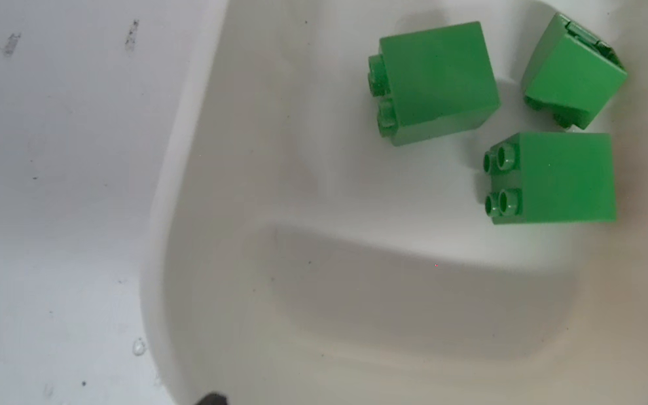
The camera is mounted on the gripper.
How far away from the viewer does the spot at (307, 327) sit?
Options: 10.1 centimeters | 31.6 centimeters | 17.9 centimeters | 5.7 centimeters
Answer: 17.9 centimeters
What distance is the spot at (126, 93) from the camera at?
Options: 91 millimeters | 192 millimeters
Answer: 192 millimeters
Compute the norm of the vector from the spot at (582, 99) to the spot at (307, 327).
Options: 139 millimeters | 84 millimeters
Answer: 139 millimeters
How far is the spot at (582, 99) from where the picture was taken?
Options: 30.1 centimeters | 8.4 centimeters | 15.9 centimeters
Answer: 15.9 centimeters
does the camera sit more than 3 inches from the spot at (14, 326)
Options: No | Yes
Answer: Yes
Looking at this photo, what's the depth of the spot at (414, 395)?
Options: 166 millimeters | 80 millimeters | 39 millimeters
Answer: 166 millimeters
